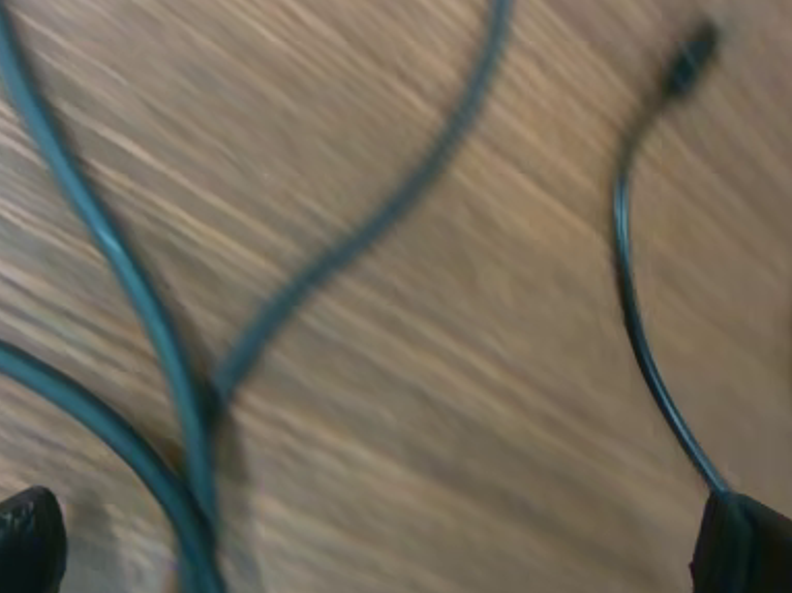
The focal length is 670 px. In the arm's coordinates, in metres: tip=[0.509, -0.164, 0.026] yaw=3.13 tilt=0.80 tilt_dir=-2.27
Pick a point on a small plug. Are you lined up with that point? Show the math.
Small plug: at (697, 50)
Spot straight below the gripper: (297, 494)
Gap right in the picture ~ 0.123 m
Gap up in the picture ~ 0.118 m
Picture right, in the arm's axes = (cos(yaw), sin(yaw)) = (cos(3.13), sin(3.13)) = (-1.000, 0.012)
Picture up, in the arm's axes = (-sin(yaw), cos(yaw)) = (-0.012, -1.000)
Move = gap right * picture right + gap up * picture up = 0.123 * (-1.000, 0.012) + 0.118 * (-0.012, -1.000) = (-0.124, -0.117) m
New position = tip + move = (0.509, -0.164) + (-0.124, -0.117) = (0.385, -0.281) m
Length of the move = sqrt((-0.124)**2 + (-0.117)**2) = 0.170 m
Lined up (within 0.02 m)? 0.170 >= 0.02, so no
